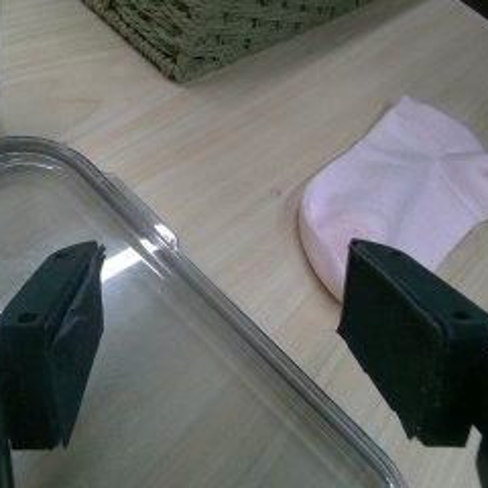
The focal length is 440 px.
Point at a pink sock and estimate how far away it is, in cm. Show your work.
Position in the image: (415, 186)
Edges: (366, 136), (451, 248)
Span in the image = √((451 − 366)² + (248 − 136)²) = 141 px
Real span ≈ 7.7 cm
Depth = focal length × real span ÷ span in the image = 440 × 7.7 ÷ 141 = 24.0 cm
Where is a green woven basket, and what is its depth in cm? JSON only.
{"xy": [194, 35], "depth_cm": 20.7}
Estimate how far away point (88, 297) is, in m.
0.09
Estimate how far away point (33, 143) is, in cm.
17.7
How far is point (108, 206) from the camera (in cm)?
17.5
